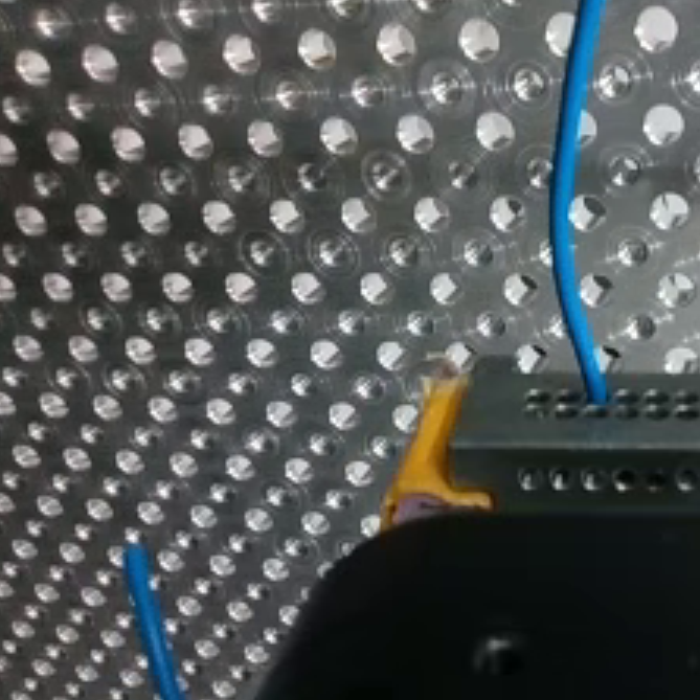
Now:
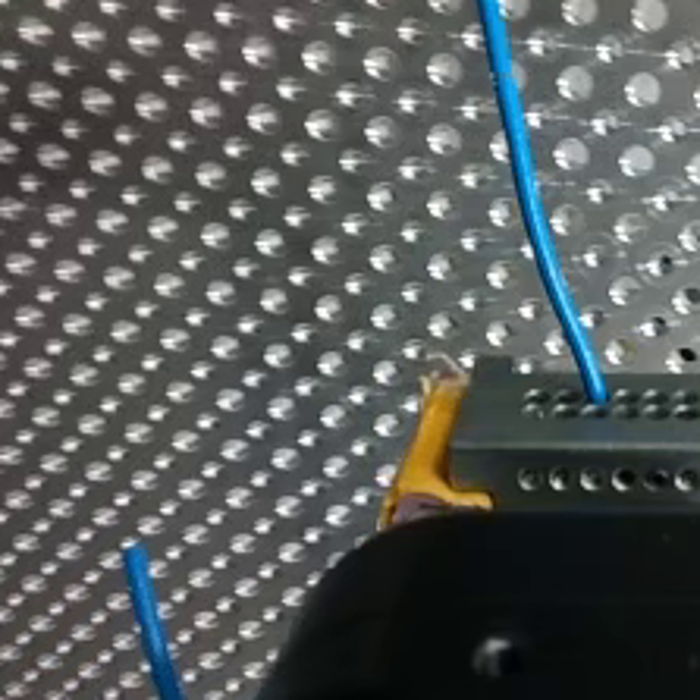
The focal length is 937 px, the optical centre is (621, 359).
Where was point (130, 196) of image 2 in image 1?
out of view
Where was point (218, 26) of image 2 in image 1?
out of view
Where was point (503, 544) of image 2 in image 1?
on the gripper
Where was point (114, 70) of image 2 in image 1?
out of view
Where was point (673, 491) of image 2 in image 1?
moved
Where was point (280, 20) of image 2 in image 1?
out of view
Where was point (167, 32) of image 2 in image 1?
out of view
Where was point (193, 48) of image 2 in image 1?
out of view
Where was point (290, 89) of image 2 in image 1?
out of view
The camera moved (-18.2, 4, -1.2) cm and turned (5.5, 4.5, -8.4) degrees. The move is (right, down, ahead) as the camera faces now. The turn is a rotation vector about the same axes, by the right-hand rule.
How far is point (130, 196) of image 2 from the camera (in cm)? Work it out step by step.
Same point in image 1: out of view, so can't triangulate
Estimated depth ≈ 31.5 cm
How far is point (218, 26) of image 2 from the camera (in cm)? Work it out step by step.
Same point in image 1: out of view, so can't triangulate
Estimated depth ≈ 28.6 cm
